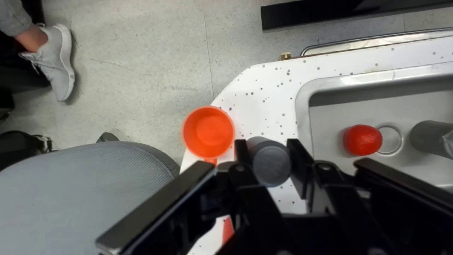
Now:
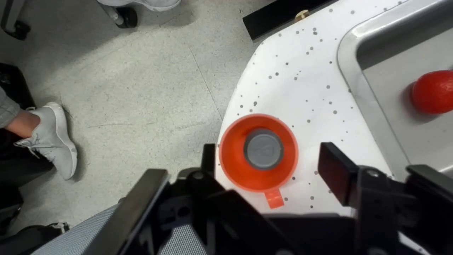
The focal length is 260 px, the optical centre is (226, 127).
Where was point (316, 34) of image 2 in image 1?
[288, 75]
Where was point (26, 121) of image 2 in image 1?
[35, 36]
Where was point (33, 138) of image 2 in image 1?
[38, 54]
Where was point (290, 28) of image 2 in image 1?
[272, 63]
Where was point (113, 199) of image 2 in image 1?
[98, 130]
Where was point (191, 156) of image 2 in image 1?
[176, 115]
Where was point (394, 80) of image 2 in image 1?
[338, 120]
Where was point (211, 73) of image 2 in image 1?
[216, 47]
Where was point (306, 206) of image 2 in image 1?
hidden
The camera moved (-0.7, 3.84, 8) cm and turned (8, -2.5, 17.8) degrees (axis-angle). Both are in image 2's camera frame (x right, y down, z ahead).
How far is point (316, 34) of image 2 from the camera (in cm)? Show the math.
In image 1: (288, 75)
Lens distortion: small
Corrected for the turn = (288, 75) rotated by (-8, 2.5, -17.8) degrees = (285, 93)
Disparity in y = 93 - 34 = 59 px
Pixels from centre = 93 - 127 = -34 px
Depth = (focal length * move down - pixels from centre * move ahead) / disparity = (260 * 3.84 - (-34) * 8) / 59 = (998.4 - (-272)) / 59 = 1270.4 / 59 = 21.5 cm
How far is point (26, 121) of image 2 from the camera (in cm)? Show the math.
In image 1: (35, 36)
Lens distortion: small
Corrected for the turn = (35, 36) rotated by (-8, 2.5, -17.8) degrees = (44, 133)
Disparity in x = 44 - 26 = 18 px
Pixels from centre = 44 - 226 = -182 px
Depth = (focal length * move right - pixels from centre * move ahead) / disparity = (260 * (-0.7) - (-182) * 8) / 18 = (-182 - (-1456)) / 18 = 1274 / 18 = 70.8 cm
